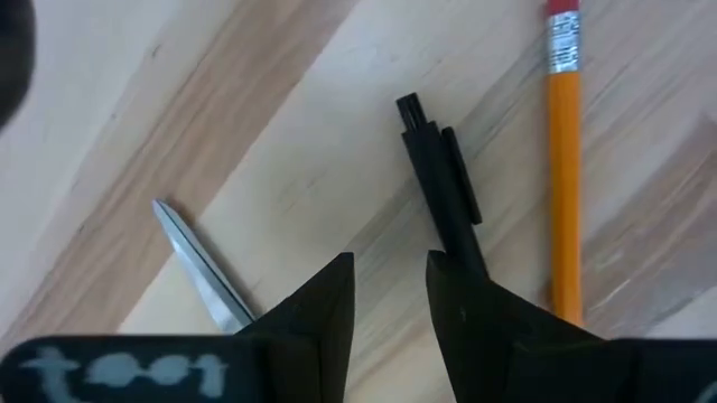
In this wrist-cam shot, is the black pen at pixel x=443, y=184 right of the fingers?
yes
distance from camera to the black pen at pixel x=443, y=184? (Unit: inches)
approx. 4.0 inches
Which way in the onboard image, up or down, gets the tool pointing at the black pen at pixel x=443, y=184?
up
